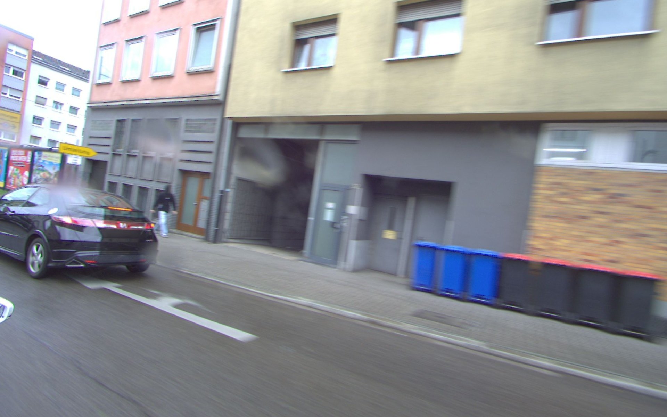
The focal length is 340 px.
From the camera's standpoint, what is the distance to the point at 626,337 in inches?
225

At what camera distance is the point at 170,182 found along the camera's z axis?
1319 centimetres

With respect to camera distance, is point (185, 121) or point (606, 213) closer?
point (606, 213)

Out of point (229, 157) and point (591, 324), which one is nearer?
point (591, 324)

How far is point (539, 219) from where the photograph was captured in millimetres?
6909

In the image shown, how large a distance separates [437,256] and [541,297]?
2002 millimetres

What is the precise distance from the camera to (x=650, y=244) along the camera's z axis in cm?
602

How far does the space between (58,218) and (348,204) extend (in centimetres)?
625

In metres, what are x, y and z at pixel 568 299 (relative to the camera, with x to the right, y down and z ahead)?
(4.22, 1.42, 6.18)

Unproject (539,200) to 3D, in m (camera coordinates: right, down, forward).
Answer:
(4.13, -0.34, 6.93)

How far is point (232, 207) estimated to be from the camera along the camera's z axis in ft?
39.4

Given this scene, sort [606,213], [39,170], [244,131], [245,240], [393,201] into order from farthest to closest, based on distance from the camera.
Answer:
[39,170]
[245,240]
[244,131]
[393,201]
[606,213]

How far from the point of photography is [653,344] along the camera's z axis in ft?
18.0

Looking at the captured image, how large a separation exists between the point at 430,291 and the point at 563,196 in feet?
10.3

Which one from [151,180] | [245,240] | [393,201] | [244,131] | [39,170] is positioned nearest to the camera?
[393,201]

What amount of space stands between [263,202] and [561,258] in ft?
32.4

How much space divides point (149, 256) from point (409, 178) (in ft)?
19.1

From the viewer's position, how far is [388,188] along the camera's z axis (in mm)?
9456

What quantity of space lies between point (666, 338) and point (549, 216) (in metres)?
2.63

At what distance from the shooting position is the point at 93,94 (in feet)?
54.7

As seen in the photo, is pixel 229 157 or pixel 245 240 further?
pixel 245 240

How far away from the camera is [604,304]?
5838mm

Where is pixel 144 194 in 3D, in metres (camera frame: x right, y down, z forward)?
(-7.88, -0.92, 14.20)
